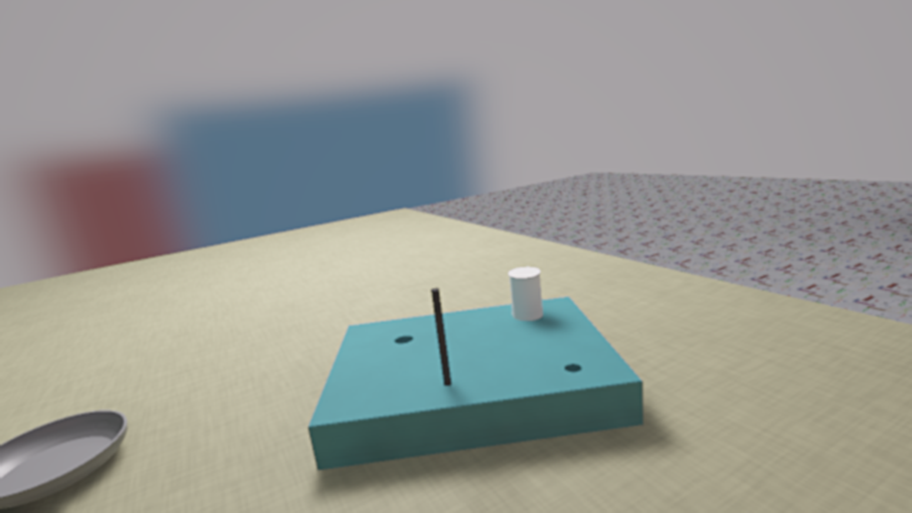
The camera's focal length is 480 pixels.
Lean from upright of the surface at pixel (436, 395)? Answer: around 90°
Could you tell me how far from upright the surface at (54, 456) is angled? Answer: around 90°
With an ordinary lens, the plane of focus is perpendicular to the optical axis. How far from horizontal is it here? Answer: around 75°
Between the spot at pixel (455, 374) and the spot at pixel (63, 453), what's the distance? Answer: around 233 mm
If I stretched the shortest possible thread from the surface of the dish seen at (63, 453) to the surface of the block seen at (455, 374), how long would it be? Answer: around 115 mm
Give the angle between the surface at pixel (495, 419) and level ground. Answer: around 90°
